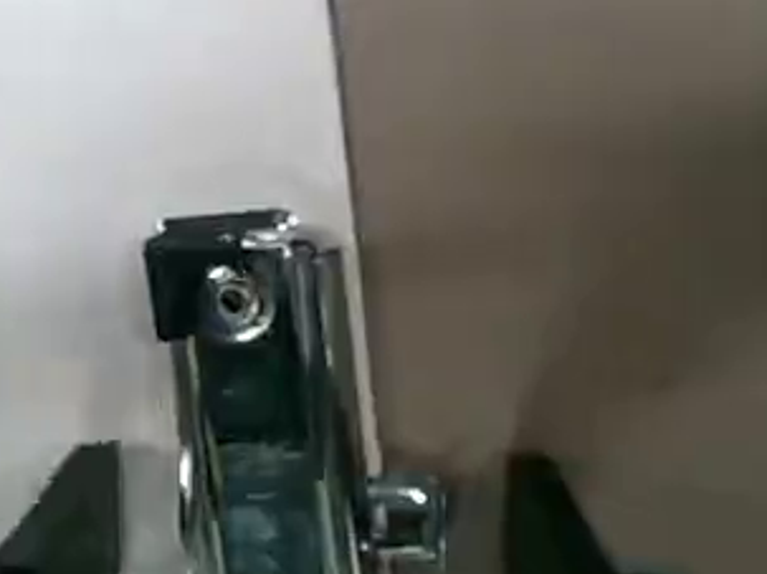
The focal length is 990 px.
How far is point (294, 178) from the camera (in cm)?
14.6
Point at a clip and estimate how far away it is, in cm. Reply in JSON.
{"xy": [277, 484], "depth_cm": 14.1}
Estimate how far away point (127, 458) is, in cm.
15.5
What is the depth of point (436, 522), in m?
0.14
